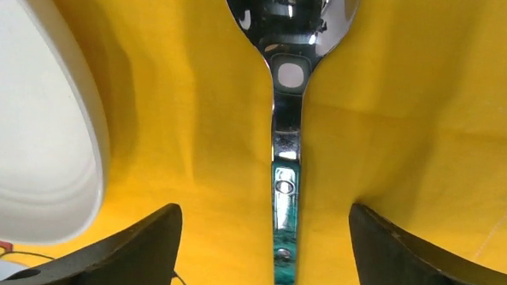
Prompt: how far left or right do the fingers have to go to be in line with the spoon
I need it in meters. Leave out the unit. Count right as positive.
Response: 0.009

Prompt: Check whether the plate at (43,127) sits less than 0.2 m away from the jaw tips.
Response: Yep

Prompt: camera to the spoon distance pls
I need it in meters. Leave out the unit.
Response: 0.138

